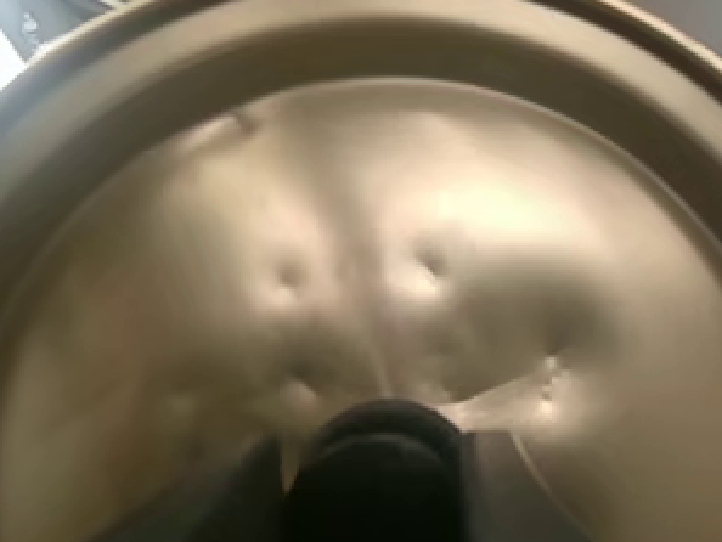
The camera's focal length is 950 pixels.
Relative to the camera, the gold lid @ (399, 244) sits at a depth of 15.0 centimeters.
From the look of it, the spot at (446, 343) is 14.8 centimeters from the camera.
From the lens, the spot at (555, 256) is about 14.7 centimeters away.
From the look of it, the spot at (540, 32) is 14.2 centimeters from the camera.
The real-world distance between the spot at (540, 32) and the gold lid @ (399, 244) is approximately 3.9 centimeters.
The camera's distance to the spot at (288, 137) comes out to 15.2 centimeters.
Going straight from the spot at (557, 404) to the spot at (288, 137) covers 6.0 centimeters.
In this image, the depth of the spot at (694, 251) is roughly 14.4 centimeters.
